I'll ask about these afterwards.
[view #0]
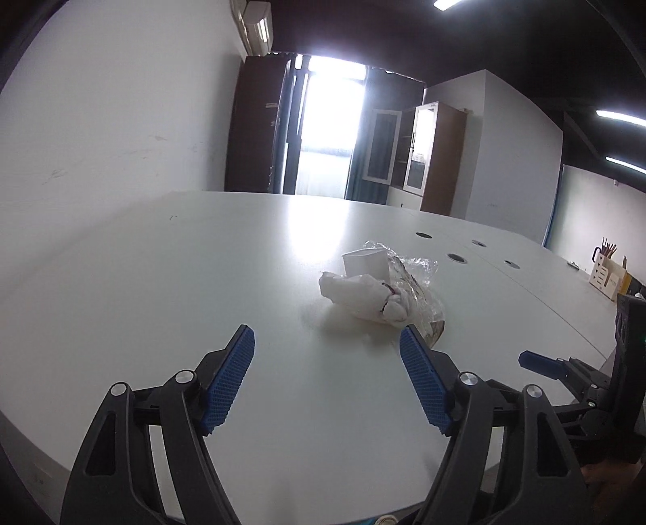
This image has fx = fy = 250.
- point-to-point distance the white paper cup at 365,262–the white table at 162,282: 31.3 centimetres
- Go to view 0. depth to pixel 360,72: 274.6 centimetres
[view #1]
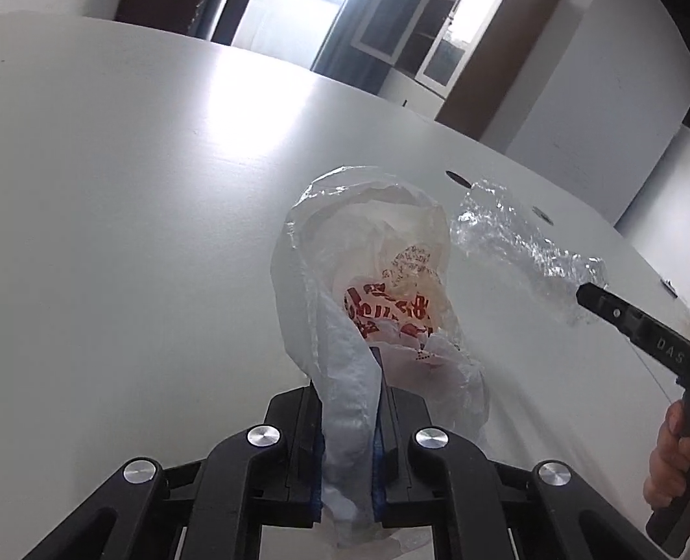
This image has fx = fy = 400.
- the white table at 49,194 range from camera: 23.1 centimetres
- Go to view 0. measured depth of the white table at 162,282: 32.9 centimetres
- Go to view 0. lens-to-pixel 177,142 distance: 102.9 centimetres
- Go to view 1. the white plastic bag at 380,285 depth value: 14.4 centimetres
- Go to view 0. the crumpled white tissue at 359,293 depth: 30.3 centimetres
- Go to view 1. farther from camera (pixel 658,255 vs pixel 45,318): Pixel 658,255
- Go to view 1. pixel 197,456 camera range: 16.2 centimetres
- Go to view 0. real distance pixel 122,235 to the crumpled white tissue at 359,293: 59.5 centimetres
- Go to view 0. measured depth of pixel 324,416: 18.9 centimetres
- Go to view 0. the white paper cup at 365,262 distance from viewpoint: 33.8 centimetres
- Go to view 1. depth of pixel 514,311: 41.6 centimetres
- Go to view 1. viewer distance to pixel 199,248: 26.7 centimetres
